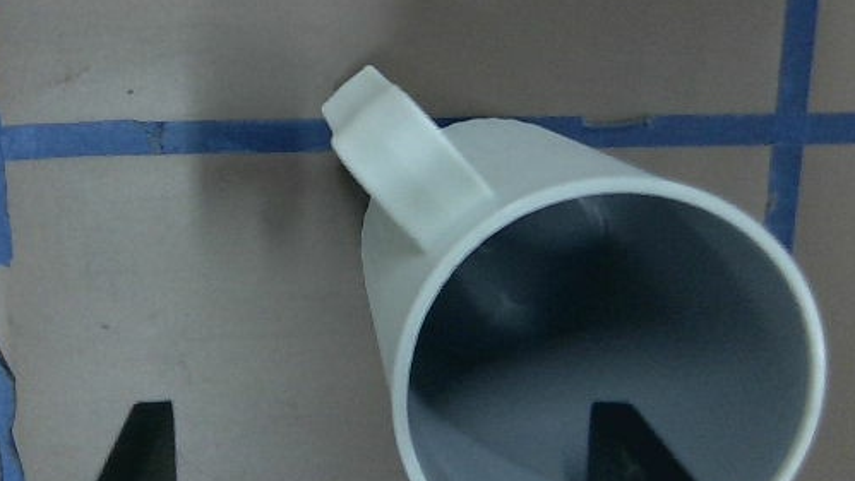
[request] State the distance between the gripper fingertips and the cup.
[reply] Distance is 4.1 inches.
